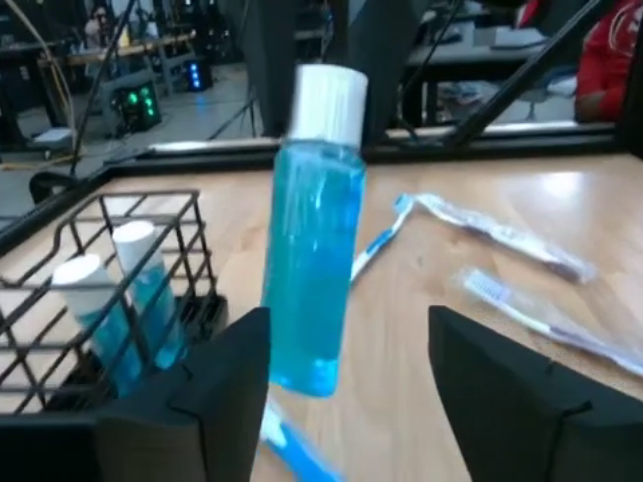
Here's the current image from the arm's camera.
side offset the blue bottle located at x=319, y=168:
Left 0.3 inches
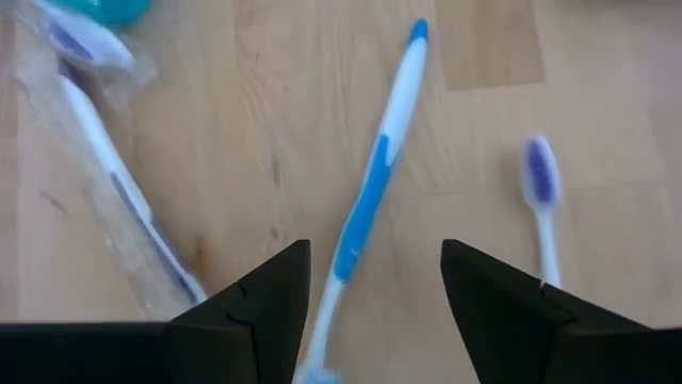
side offset the blue toothbrush located at x=401, y=97:
Right 0.6 inches
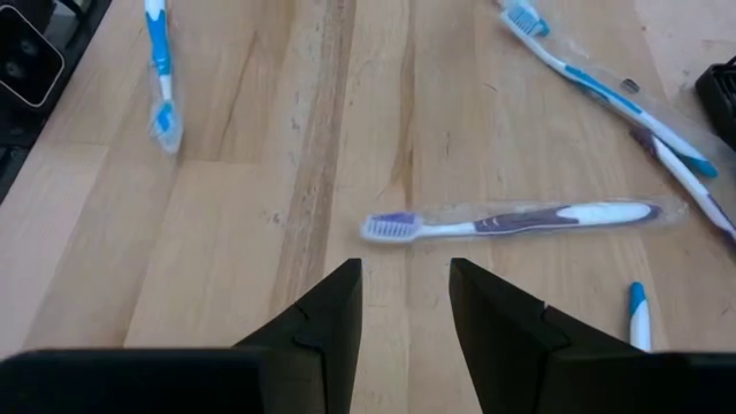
side offset the handle located at x=593, y=214:
Right 4.7 inches
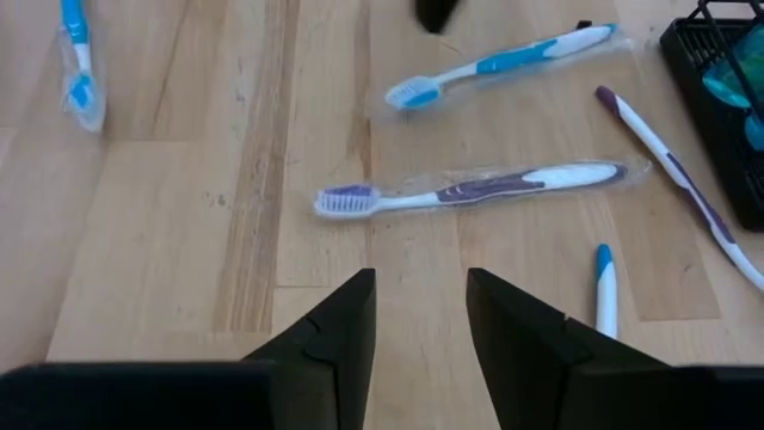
side offset the brush located at x=351, y=202:
Left 1.0 inches
